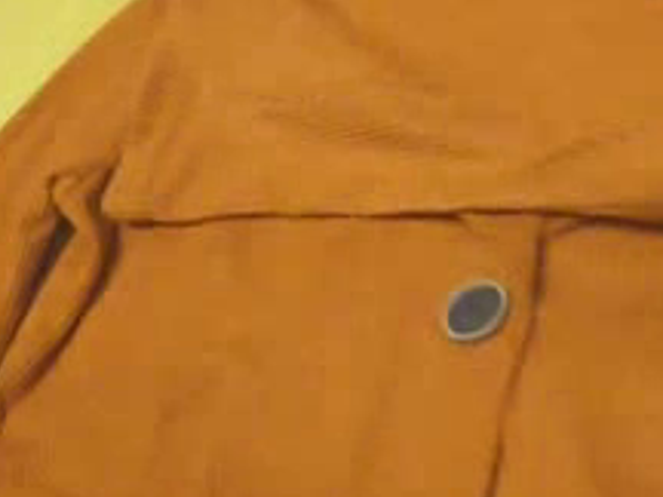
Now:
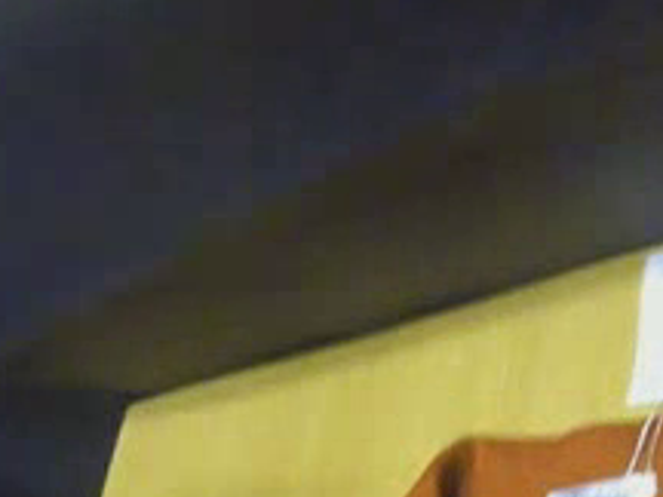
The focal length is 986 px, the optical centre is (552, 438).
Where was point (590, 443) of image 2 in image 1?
out of view
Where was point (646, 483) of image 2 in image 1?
out of view
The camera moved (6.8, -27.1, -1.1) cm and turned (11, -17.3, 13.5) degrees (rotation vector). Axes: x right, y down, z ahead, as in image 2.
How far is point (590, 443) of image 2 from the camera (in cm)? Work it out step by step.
In image 1: out of view, so can't triangulate
Estimated depth ≈ 44.4 cm
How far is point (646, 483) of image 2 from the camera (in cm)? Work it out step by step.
In image 1: out of view, so can't triangulate
Estimated depth ≈ 41.6 cm
